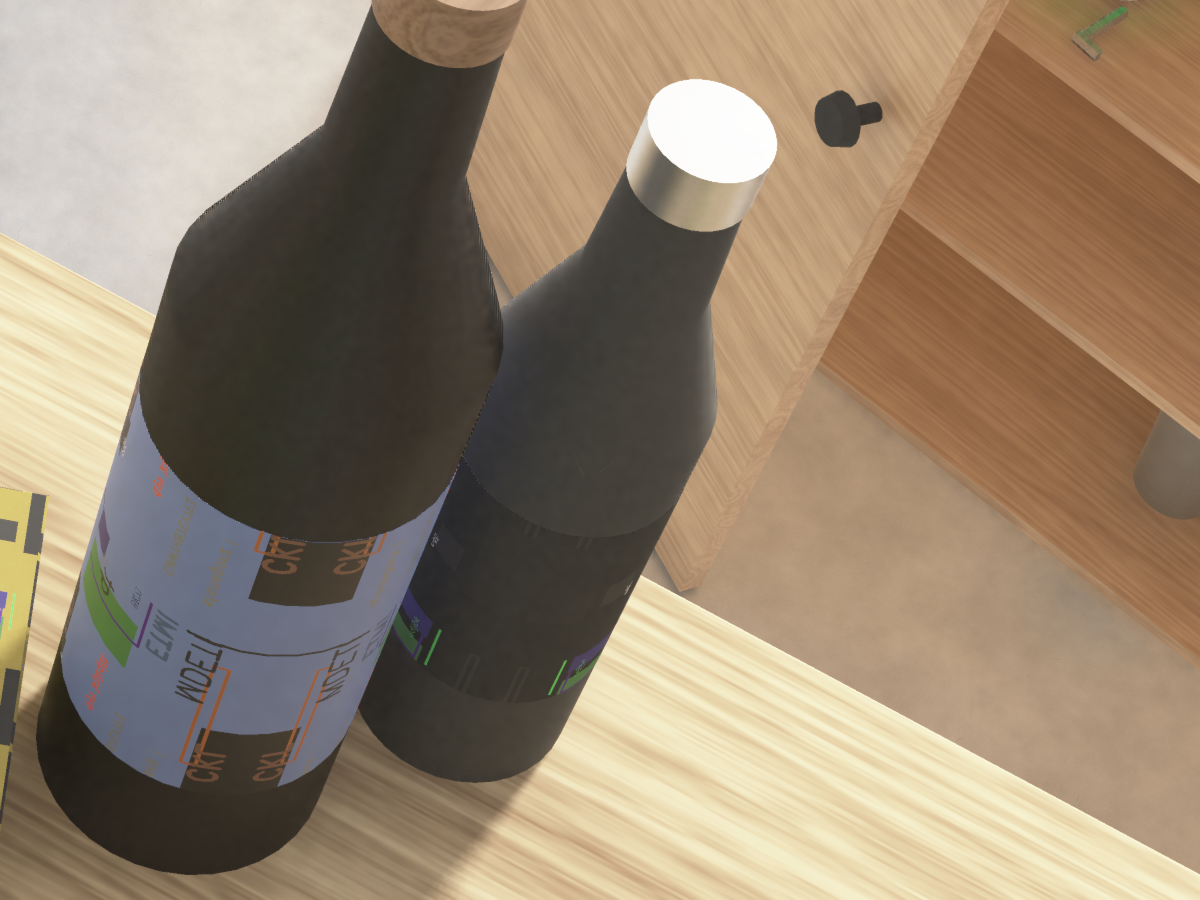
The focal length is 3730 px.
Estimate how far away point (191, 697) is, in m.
0.885
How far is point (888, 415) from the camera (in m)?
2.177
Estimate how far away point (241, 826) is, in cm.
93.3
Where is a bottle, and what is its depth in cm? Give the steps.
Position in the image: (283, 461)
Endpoints: (139, 374), (456, 469)
Size in pixels = √((456 - 139)² + (469 - 374)²) = 331 px
Actual size ≈ 7.4 cm
Depth = focal length × actual size / size in pixels = 3730 × 7.4 / 331 = 83.4 cm
